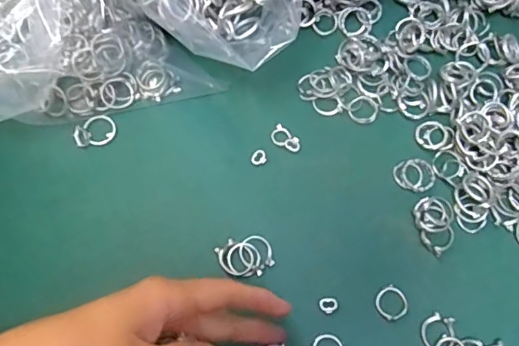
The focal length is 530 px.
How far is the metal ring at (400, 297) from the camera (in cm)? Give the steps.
Edge pixels: (381, 289), (401, 317)
Actual size: about 2.2 cm
Size in the image = sqrt((401 - 381)^2 + (317 - 289)^2) = 34 px
Distance = focal length * actual size / size in the image = 530 * 2.2 / 34 = 34.3 cm
